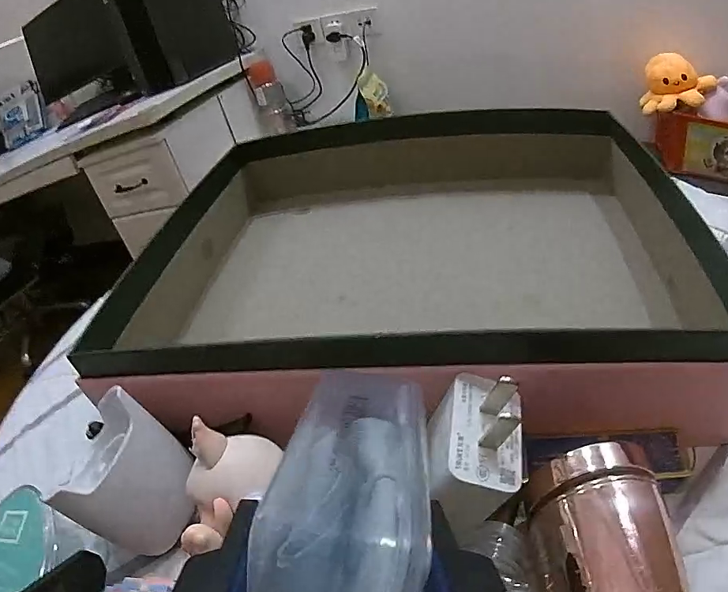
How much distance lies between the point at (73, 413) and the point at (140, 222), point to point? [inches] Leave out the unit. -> 41.7
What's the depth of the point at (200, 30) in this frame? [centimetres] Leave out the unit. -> 113.2
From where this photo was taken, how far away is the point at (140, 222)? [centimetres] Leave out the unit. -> 117.4
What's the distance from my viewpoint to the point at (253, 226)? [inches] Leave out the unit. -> 14.1
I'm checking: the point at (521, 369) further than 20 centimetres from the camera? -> No
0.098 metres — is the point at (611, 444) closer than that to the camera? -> No
